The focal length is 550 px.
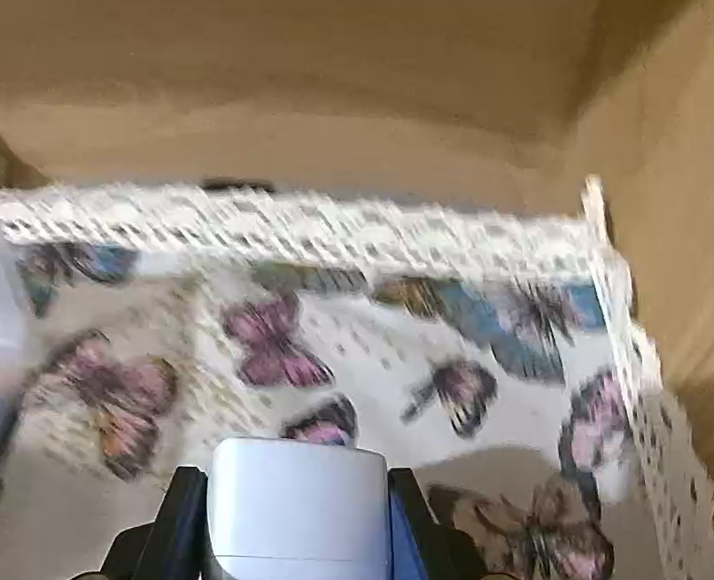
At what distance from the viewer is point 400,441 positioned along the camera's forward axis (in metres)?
0.204

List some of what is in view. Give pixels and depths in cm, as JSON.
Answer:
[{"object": "white plug adapter", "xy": [299, 516], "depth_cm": 9.4}, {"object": "cloth", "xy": [304, 342], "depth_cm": 23.3}]

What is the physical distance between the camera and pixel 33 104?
0.294 metres

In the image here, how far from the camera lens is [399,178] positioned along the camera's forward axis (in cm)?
34.6

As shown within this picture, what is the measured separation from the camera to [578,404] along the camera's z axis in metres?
0.225

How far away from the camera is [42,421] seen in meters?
0.187

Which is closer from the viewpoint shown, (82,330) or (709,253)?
(709,253)

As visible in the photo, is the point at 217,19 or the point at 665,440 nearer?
the point at 665,440

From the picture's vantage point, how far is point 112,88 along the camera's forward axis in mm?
295

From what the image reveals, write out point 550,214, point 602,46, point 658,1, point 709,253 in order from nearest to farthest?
point 709,253 → point 658,1 → point 602,46 → point 550,214

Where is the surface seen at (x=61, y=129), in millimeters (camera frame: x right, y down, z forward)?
(-187, -110, 309)

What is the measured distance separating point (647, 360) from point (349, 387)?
0.404 feet

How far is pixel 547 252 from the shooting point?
271 millimetres

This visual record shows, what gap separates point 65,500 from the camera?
16.6 centimetres

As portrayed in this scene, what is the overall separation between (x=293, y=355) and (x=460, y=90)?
18.7cm

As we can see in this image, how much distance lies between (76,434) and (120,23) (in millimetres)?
230

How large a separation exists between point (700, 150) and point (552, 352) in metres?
0.115

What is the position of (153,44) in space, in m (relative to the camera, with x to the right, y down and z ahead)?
(-0.112, -0.146, 0.280)
